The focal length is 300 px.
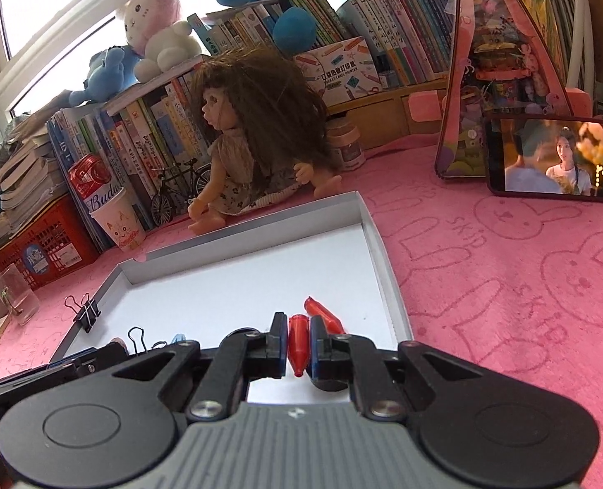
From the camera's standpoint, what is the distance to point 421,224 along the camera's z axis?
10.47 inches

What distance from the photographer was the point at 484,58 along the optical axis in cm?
22.6

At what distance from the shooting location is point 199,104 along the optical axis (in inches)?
15.26

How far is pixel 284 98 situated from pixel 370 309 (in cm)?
26.2

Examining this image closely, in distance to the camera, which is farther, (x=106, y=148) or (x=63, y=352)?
(x=106, y=148)

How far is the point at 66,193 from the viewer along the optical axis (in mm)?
475

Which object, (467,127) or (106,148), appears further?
(106,148)

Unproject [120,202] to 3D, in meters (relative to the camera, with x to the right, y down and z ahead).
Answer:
(-0.300, -0.070, 0.447)

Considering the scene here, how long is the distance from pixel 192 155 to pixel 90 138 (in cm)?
21.3

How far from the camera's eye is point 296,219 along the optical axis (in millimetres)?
302

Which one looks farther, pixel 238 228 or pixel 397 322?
pixel 238 228

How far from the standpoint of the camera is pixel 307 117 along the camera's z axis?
354mm

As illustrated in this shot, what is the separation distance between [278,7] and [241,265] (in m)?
0.436

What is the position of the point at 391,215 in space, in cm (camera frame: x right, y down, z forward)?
(8.9, -2.9, 29.6)

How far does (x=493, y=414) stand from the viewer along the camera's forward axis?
0.047 metres

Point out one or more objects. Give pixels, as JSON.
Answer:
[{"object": "wire clip", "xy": [135, 339]}, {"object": "tray", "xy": [378, 248]}]

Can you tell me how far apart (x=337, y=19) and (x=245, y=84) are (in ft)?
0.832

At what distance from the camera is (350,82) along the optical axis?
1.402 feet
